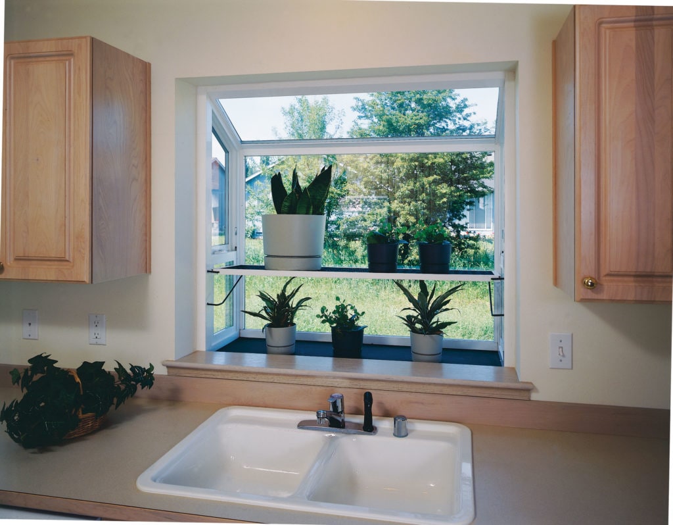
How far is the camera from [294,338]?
1.87 meters

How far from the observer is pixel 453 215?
1914 mm

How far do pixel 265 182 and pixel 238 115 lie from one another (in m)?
0.29

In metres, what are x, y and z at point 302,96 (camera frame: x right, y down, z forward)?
(-0.13, -0.63, 1.87)

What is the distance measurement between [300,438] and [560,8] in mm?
1471

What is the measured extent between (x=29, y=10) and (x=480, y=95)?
1.63m

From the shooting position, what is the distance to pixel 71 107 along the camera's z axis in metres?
1.40

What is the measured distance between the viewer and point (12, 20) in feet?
5.73

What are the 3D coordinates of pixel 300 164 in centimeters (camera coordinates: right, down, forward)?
(-15, -40, 202)

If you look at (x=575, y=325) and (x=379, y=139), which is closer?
(x=575, y=325)

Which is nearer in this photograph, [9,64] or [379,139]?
[9,64]

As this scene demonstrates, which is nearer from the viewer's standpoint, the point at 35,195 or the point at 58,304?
the point at 35,195

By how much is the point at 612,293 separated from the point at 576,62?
1.81 ft

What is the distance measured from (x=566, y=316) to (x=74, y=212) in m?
1.46

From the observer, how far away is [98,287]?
177 centimetres

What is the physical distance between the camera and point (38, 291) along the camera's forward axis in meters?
1.82

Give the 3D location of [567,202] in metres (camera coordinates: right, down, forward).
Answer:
(0.60, -0.16, 1.27)

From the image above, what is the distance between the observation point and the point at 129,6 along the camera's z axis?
1.66 m

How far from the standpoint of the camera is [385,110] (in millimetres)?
1861

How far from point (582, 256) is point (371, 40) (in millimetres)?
895

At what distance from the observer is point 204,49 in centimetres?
163
